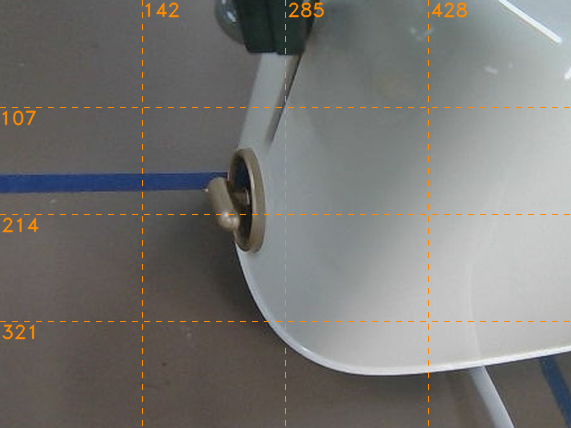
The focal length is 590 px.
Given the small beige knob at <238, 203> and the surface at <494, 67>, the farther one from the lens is the small beige knob at <238, 203>.
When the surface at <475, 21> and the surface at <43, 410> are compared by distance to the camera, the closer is the surface at <475, 21>.
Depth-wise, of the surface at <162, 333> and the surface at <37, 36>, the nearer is the surface at <162, 333>.
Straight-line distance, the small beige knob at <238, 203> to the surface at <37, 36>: 17 centimetres.
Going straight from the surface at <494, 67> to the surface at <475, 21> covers 1 centimetre.
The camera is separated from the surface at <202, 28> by 35 centimetres.
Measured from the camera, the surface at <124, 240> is 26 centimetres away.
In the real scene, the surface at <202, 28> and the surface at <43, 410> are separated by 23 centimetres, point to point.
